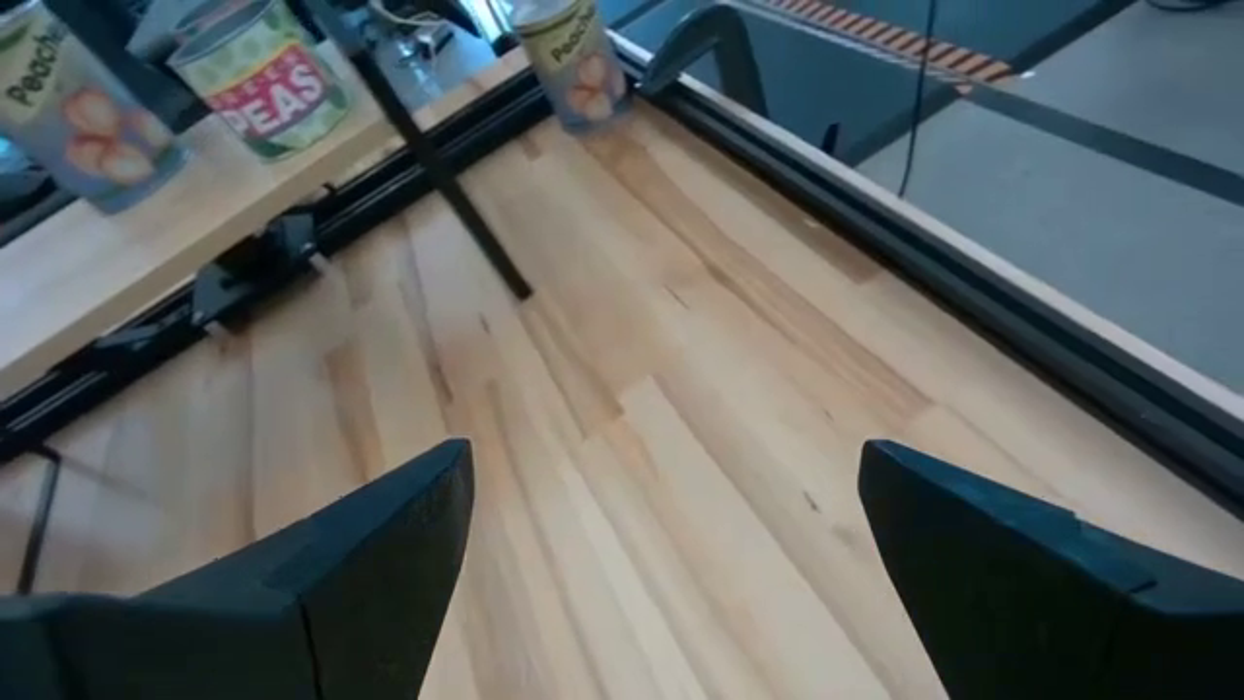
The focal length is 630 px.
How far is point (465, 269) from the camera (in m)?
0.477
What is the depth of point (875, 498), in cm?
10.3
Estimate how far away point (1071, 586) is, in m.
0.064
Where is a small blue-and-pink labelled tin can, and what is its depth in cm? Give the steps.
Pixel: (564, 35)
Endpoints: (537, 75), (611, 45)
Span in pixels = sqrt((611 - 537)^2 + (75 - 45)^2) = 80 px
Physical span ≈ 6.3 cm
Depth = focal length * physical span / span in pixels = 630 * 6.3 / 80 = 49.6 cm
